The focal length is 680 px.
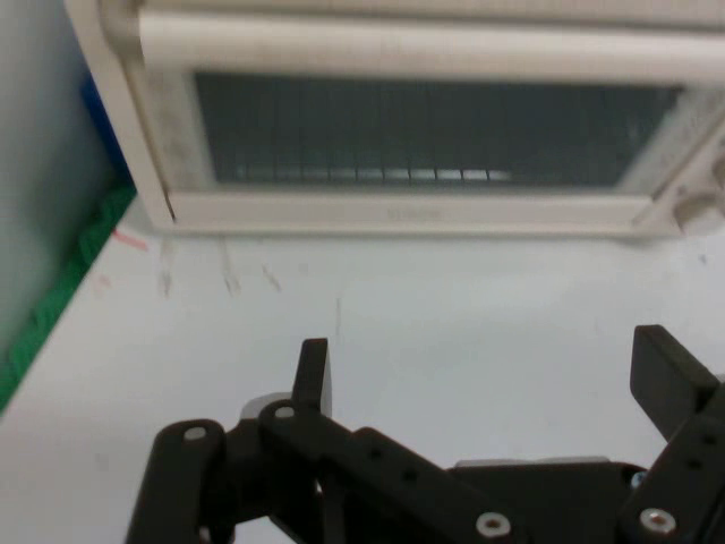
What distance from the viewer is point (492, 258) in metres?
0.65

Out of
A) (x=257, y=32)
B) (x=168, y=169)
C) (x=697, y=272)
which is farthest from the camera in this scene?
(x=697, y=272)

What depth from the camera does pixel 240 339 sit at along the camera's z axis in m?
0.59

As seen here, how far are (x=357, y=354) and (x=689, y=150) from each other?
31.5 centimetres

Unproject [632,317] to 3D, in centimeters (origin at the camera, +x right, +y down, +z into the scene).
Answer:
(24.7, 4.3, 63.3)

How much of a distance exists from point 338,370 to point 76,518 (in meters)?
0.23

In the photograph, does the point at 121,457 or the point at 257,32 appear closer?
the point at 257,32

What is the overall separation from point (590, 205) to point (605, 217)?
23 millimetres

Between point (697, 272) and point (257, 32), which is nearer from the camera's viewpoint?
point (257, 32)

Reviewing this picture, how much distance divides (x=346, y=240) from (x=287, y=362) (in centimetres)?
13.3

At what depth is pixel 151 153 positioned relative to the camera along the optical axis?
1.656 feet

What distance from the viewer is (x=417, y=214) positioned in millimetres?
611

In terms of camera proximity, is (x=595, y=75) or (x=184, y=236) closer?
(x=595, y=75)

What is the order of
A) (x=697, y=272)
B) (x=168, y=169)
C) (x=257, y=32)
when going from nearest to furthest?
(x=257, y=32)
(x=168, y=169)
(x=697, y=272)

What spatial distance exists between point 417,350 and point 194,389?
0.19 m

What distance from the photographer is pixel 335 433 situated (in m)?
0.12

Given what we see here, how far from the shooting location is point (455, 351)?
23.74 inches

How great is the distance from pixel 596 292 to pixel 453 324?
14.2 cm

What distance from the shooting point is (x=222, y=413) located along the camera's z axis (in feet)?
1.84

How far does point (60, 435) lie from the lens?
1.790 feet

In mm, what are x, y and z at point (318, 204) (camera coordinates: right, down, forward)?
(-39, -58, 597)

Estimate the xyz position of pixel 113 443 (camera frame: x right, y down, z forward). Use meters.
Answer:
(-0.197, 0.136, 0.545)

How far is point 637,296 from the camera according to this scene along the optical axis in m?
0.65
